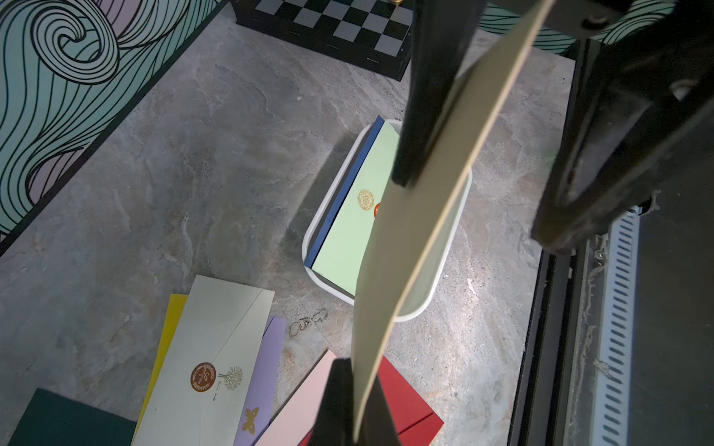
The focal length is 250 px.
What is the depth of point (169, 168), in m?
0.400
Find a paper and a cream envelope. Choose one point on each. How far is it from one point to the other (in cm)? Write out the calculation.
Paper: pixel (338, 261), depth ≈ 29.9 cm
Cream envelope: pixel (192, 414), depth ≈ 29.6 cm
Offset across the image ≈ 24.3 cm
Depth offset = 29.9 − 29.6 = 0.3 cm
Distance = √(offset across the image² + depth offset²) = √(24.3² + 0.3²) = 24.3 cm
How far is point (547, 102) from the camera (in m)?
0.458
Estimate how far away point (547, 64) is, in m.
0.489
